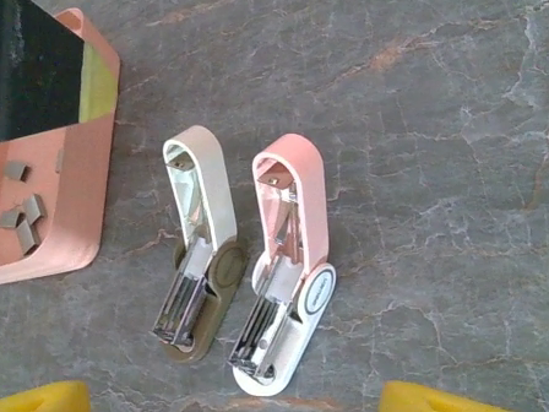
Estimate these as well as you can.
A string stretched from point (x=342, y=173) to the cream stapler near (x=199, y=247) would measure 0.08 meters.
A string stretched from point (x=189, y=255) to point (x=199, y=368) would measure 0.06 meters.
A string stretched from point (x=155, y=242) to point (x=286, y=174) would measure 0.12 meters.
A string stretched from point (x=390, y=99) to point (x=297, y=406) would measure 0.15 meters.
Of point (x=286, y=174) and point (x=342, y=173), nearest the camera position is point (x=286, y=174).
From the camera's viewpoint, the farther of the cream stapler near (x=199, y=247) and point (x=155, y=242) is point (x=155, y=242).
